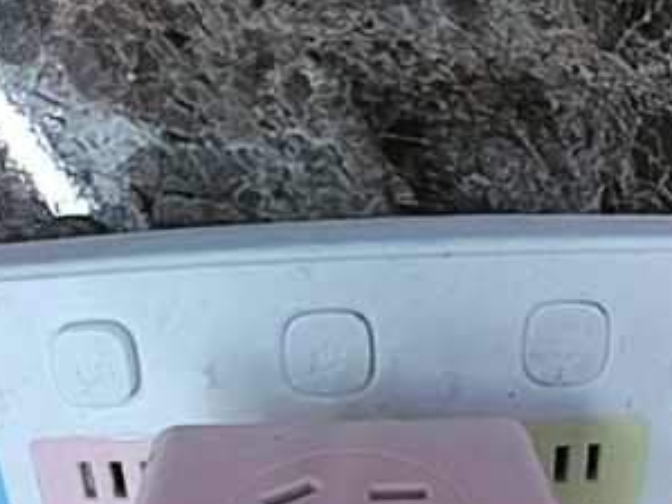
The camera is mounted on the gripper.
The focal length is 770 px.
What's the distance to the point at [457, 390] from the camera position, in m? That's 0.132 m.
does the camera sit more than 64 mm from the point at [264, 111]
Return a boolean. true
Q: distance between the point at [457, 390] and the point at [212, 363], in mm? Somewhere around 43 mm.
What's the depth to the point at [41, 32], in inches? About 5.9 in.
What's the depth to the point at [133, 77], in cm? 15.1 cm from the camera.
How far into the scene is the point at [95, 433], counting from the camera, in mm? Approximately 135 mm.
